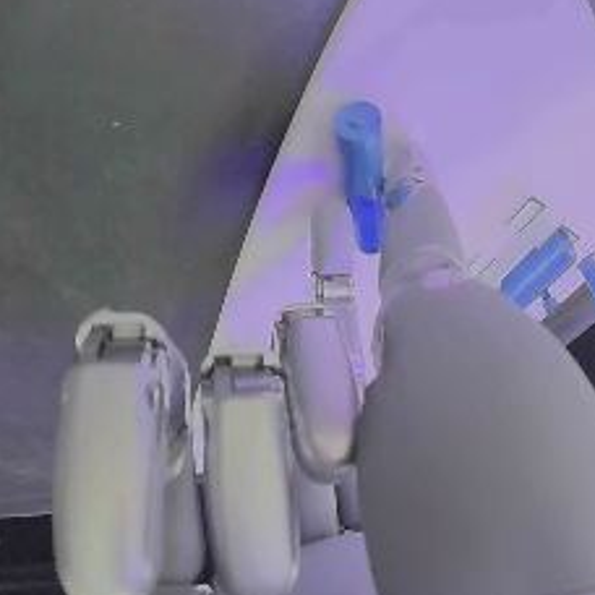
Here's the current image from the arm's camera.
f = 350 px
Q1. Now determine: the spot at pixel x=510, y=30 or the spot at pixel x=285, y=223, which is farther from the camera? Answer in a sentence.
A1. The farther one is the spot at pixel x=285, y=223.

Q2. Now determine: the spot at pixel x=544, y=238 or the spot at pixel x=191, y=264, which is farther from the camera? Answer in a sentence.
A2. The farther one is the spot at pixel x=544, y=238.

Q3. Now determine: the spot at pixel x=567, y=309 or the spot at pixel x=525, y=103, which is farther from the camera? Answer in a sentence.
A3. The farther one is the spot at pixel x=567, y=309.

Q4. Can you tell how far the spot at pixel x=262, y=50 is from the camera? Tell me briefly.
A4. 8.8 centimetres or so.

